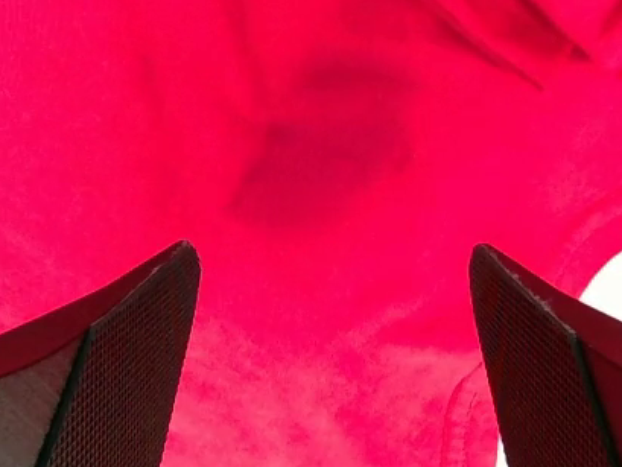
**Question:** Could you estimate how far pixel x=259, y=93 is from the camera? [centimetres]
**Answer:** 15.4 cm.

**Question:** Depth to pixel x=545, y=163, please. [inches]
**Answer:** 6.9 in.

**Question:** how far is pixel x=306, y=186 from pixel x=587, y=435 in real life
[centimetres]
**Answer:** 10.1 cm.

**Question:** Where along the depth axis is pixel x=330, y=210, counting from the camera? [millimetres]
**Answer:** 168 mm.

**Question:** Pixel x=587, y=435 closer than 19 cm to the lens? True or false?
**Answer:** True.

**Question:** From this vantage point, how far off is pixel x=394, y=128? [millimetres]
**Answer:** 163 mm.

